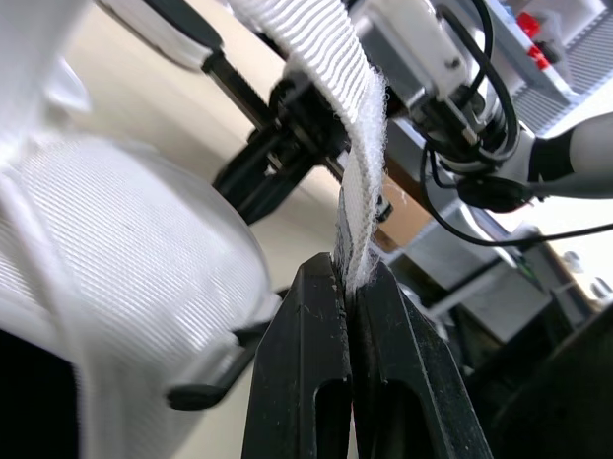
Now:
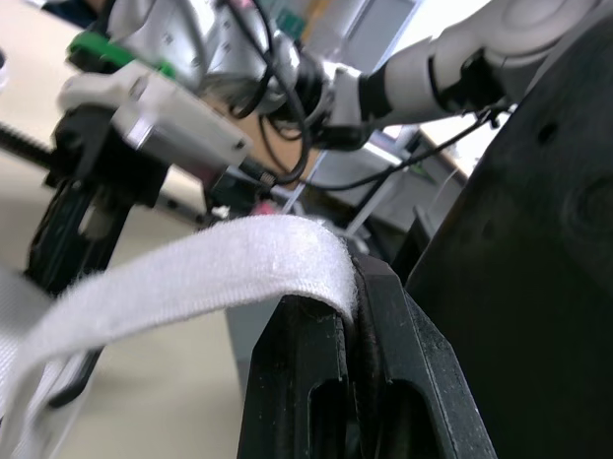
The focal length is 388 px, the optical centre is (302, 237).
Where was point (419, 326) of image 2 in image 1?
on the gripper
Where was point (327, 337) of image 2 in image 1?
on the gripper
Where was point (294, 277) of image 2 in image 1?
moved
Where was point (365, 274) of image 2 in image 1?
on the gripper
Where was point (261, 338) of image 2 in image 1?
on the gripper
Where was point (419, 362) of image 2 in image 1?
on the gripper
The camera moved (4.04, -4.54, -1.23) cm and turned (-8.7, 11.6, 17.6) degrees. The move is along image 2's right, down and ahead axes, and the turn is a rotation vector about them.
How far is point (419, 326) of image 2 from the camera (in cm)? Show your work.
Match in image 1: it moves with the camera, so can't triangulate
Estimated depth ≈ 6.7 cm
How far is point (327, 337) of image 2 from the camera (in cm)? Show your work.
Match in image 1: it moves with the camera, so can't triangulate
Estimated depth ≈ 6.2 cm
